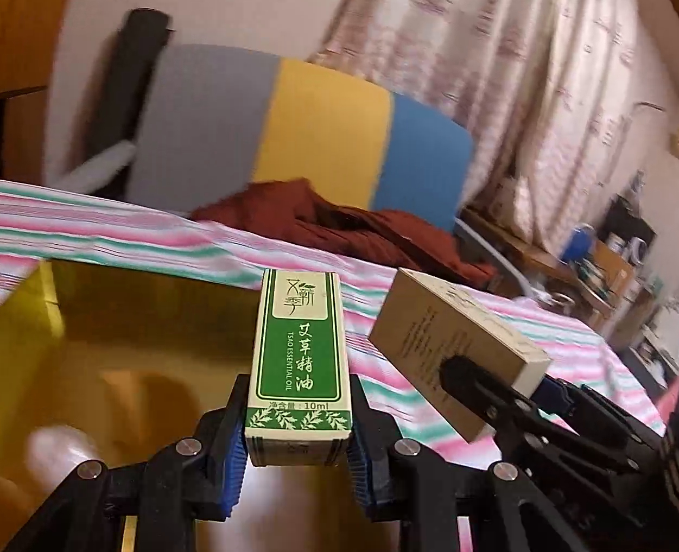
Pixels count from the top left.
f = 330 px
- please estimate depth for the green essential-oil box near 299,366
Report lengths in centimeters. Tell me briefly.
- About 10.8 centimetres.
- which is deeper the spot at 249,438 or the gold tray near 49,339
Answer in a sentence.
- The gold tray near 49,339 lies farther out.
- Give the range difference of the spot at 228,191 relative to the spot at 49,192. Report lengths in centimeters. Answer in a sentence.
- The spot at 228,191 is 52.8 centimetres farther back.
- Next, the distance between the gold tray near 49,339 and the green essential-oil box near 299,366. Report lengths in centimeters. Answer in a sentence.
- My estimate is 24.6 centimetres.
